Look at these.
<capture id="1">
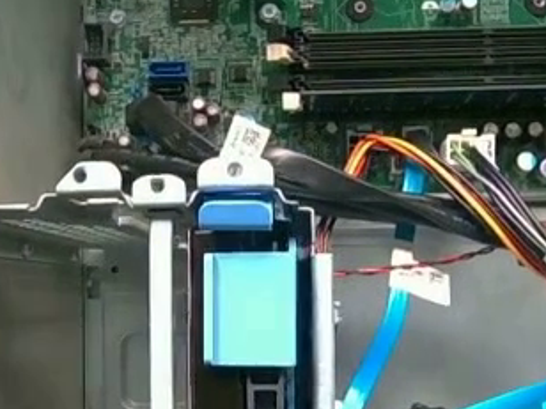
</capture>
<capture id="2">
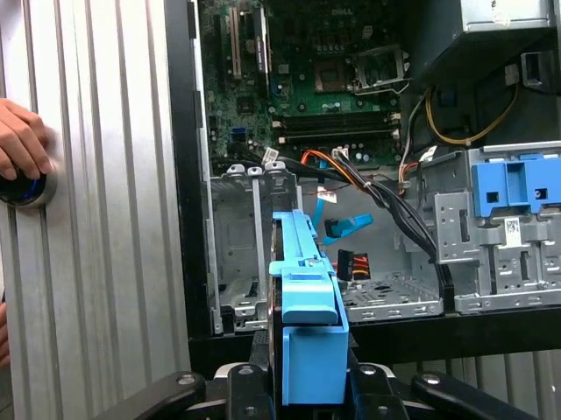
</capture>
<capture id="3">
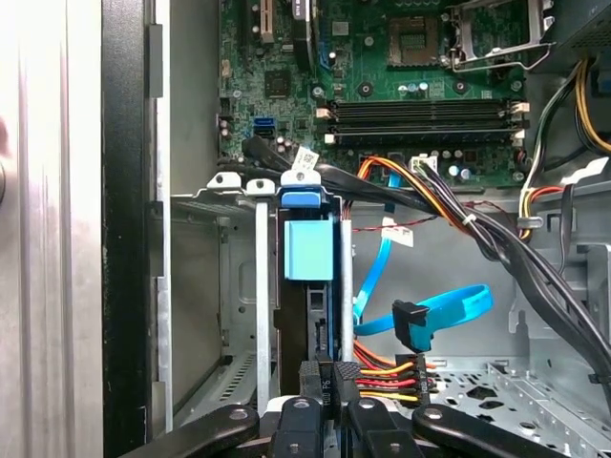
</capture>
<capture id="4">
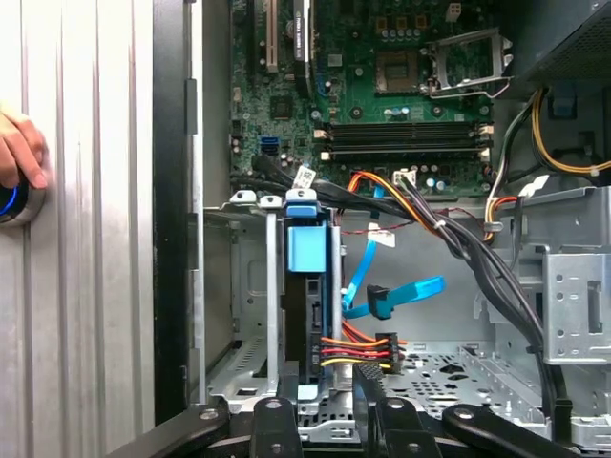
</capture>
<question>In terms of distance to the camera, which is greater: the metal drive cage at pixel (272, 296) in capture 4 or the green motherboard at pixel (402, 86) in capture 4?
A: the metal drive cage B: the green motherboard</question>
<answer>B</answer>
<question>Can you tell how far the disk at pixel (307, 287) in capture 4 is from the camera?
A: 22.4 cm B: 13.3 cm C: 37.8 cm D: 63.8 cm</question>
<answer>A</answer>
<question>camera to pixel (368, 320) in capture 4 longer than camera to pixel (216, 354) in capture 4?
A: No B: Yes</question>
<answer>B</answer>
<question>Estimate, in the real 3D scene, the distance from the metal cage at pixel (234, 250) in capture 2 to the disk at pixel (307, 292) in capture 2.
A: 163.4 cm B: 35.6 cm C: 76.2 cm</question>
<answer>B</answer>
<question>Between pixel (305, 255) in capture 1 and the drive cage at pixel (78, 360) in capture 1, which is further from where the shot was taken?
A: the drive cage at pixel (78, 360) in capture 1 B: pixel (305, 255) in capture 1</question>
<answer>A</answer>
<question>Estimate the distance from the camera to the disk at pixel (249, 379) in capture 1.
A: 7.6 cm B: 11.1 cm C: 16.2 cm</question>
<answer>C</answer>
